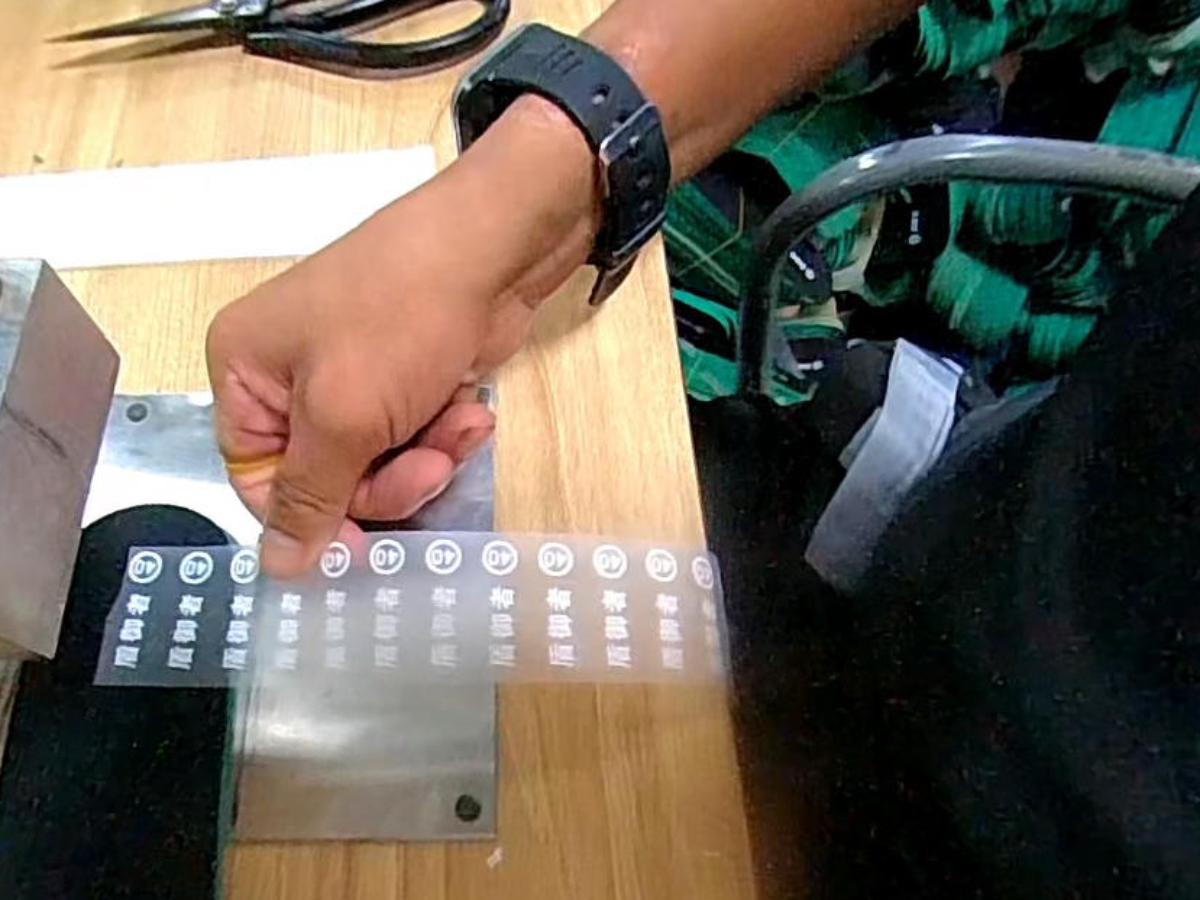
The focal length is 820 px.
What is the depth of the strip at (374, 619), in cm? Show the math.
Endpoints: (110, 615), (723, 603)
Actual size ≈ 17.8 cm
Size in the image = √((723 - 110)² + (615 - 603)²) = 613 px
Depth = focal length × actual size / size in the image = 820 × 17.8 / 613 = 23.8 cm
